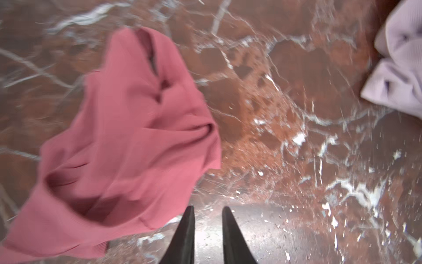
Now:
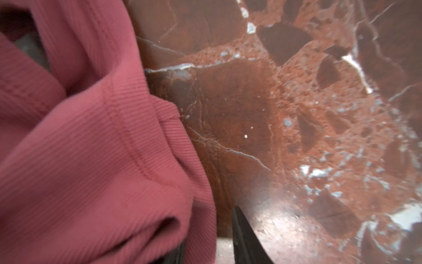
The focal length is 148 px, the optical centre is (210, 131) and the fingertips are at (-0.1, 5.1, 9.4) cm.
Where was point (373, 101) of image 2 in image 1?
[279, 93]
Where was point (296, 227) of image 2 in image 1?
[255, 146]
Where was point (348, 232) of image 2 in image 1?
[276, 147]
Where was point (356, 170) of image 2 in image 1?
[277, 120]
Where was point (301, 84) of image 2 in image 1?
[251, 87]
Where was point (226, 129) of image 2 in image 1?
[222, 105]
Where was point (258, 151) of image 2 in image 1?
[236, 114]
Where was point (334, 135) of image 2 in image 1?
[266, 106]
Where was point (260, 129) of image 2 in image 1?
[236, 105]
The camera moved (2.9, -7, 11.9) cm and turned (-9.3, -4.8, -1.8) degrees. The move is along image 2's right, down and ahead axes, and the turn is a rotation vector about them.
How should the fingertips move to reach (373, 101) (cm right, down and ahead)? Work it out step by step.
Same point in image 1: (279, 93)
Lens distortion: small
Corrected for the turn = (279, 93) rotated by (9.3, 4.8, 1.8) degrees = (301, 66)
Disparity in x = 301 - 373 = -72 px
Pixels from centre = 301 - 210 = 91 px
Depth = (focal length * move right - pixels from centre * move ahead) / disparity = (148 * 2.9 - 91 * 11.9) / (-72) = (429.2 - 1082.9) / (-72) = -653.7 / (-72) = 9.1 cm
Right of the camera = (x - centre x) * depth / focal length = (373 - 210) * 9.1 / 148 = 10.0 cm
Down from the camera = (y - centre y) * depth / focal length = (101 - 131) * 9.1 / 148 = -1.8 cm
From the fingertips = (right, down, depth) - fingertips = (10.0, -1.8, 9.1) - (-0.1, 5.1, 9.4) = (10.1, -6.9, -0.3) cm
Between the fingers? no
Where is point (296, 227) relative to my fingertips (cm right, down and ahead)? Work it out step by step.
Same point in image 1: (255, 146)
Lens distortion: small
Corrected for the turn = (255, 146) rotated by (9.3, 4.8, 1.8) degrees = (269, 124)
Disparity in y = 124 - 227 = -103 px
Pixels from centre = 124 - 131 = -7 px
Depth = (focal length * move down - pixels from centre * move ahead) / disparity = (148 * (-7) - (-7) * 11.9) / (-103) = (-1036 - (-83.3)) / (-103) = -952.7 / (-103) = 9.2 cm
Right of the camera ≈ 5.3 cm
Down from the camera ≈ 5.6 cm
From the fingertips = (right, down, depth) - fingertips = (5.3, 5.6, 9.2) - (-0.1, 5.1, 9.4) = (5.4, 0.5, -0.2) cm
Between the fingers? no
